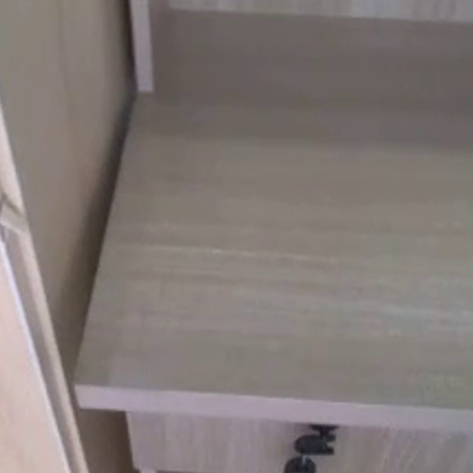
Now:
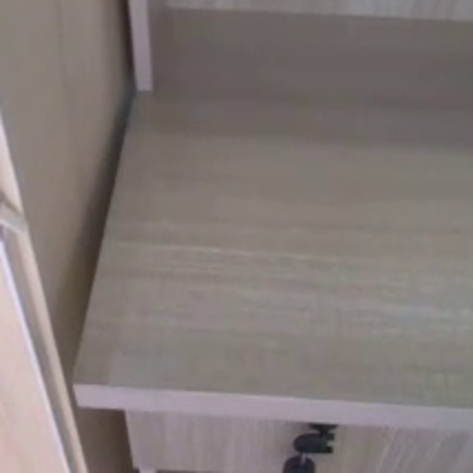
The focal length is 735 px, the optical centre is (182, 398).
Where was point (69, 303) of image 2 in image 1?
[70, 305]
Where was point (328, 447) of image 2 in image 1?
[329, 448]
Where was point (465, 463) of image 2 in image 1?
[466, 464]
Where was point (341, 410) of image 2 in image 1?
[341, 411]
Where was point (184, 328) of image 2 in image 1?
[185, 329]
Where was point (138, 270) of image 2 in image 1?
[139, 271]
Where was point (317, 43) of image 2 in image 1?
[317, 44]
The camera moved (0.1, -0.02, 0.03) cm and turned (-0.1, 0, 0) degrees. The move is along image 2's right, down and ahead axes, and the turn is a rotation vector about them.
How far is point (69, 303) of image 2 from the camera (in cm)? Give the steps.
Same point in image 1: (70, 305)
Lens distortion: small
With the camera's turn undone = (70, 305) rotated by (0.1, 0, 0) degrees = (70, 304)
Parallax in x = 70 − 69 = 1 px, too small to triangulate
Depth ≈ 57.3 cm
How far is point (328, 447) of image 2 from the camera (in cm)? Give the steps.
Same point in image 1: (329, 448)
Lens distortion: small
With the camera's turn undone = (329, 448) rotated by (0.1, 0, 0) degrees = (329, 447)
Parallax in x = 329 − 328 = 1 px, too small to triangulate
Depth ≈ 53.6 cm
